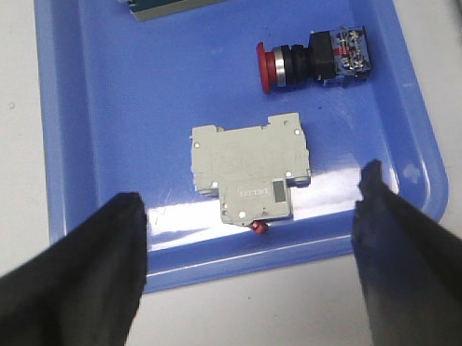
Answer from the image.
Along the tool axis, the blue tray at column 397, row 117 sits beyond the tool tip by 18.8 cm.
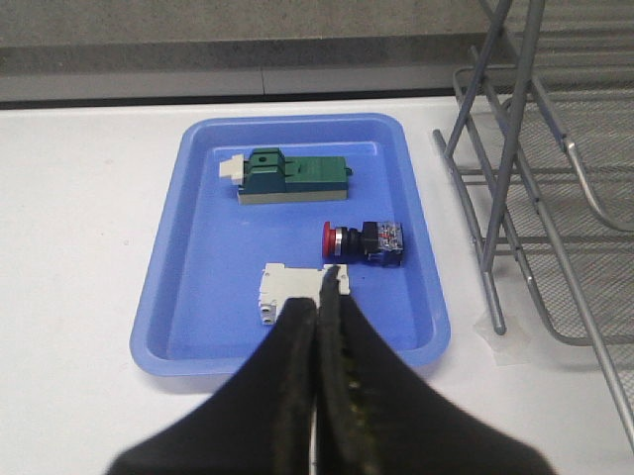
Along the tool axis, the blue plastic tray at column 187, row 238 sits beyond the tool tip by 35.7 cm.
